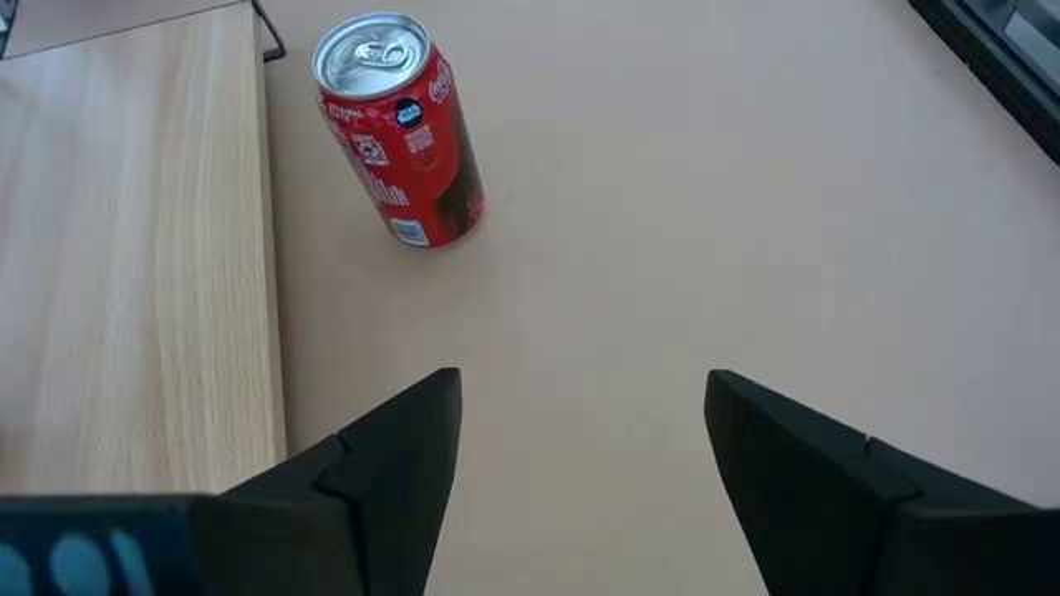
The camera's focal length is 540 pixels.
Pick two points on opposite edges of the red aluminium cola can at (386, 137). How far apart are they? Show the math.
True size: about 5.7 cm
Opposite edges: (349, 156), (457, 102)
Size in pixels = sqrt((457 - 349)^2 + (156 - 102)^2) = 121 px
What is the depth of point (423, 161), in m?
0.26
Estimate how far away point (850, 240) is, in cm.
31.5
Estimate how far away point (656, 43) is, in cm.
40.7
